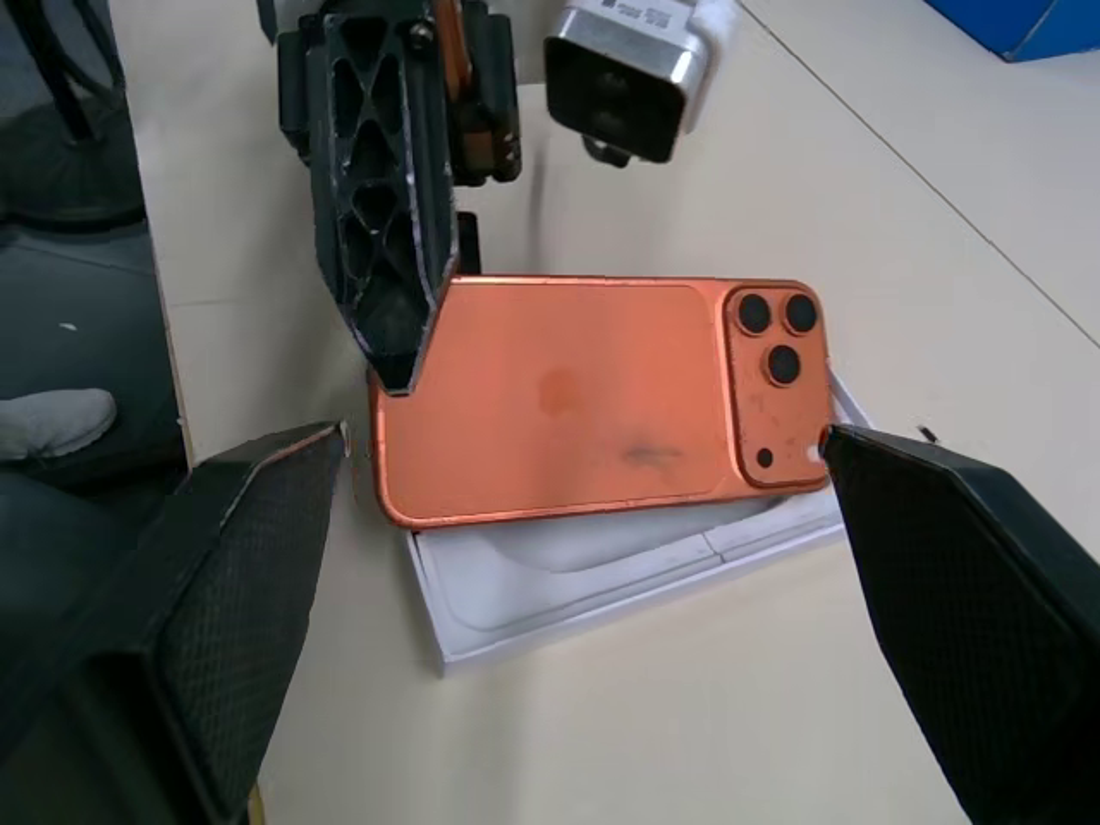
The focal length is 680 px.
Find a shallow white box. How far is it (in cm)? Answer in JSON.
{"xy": [506, 588], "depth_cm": 21.4}
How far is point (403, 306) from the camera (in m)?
0.121
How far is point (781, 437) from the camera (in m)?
0.230
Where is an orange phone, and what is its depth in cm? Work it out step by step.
Location: (571, 396)
Opposite edges: (589, 278), (610, 509)
Size in the image = sqrt((610 - 589)^2 + (509 - 278)^2) = 232 px
Actual size ≈ 7.4 cm
Distance = focal length * actual size / size in the image = 680 * 7.4 / 232 = 21.7 cm
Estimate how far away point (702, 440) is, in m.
0.223
